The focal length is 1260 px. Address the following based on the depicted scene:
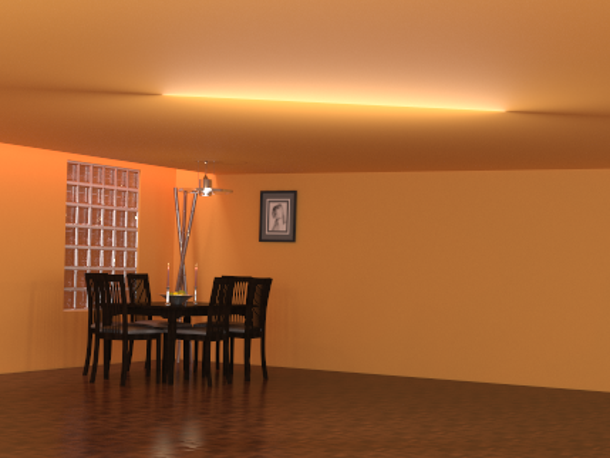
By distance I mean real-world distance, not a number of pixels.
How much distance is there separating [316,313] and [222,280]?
6.51 ft

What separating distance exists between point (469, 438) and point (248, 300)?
10.6ft

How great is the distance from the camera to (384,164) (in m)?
10.0

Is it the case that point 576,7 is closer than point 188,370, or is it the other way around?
point 576,7

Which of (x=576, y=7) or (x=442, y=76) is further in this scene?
(x=442, y=76)

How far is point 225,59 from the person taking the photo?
5082 mm

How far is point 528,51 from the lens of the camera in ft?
15.8

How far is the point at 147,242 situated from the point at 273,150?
8.85 ft

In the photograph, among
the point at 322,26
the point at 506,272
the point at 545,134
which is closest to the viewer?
the point at 322,26

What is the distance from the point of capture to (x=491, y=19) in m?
4.22

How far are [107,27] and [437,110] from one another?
2553 millimetres

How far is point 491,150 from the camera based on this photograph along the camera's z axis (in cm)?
868

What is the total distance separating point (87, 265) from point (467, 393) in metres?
3.36

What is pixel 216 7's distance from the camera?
408cm

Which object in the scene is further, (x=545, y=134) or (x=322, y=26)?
(x=545, y=134)

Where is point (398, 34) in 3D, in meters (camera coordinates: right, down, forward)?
(0.32, -0.68, 4.51)

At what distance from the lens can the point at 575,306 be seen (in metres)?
10.1

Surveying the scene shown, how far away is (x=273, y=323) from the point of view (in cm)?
1123

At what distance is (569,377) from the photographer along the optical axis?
33.0ft

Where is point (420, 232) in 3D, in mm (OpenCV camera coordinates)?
(950, 34, 10661)

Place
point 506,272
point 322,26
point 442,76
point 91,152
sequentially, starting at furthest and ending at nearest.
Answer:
point 506,272
point 91,152
point 442,76
point 322,26

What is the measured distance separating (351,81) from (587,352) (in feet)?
16.6

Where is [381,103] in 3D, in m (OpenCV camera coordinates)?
(0.37, -0.62, 6.35)
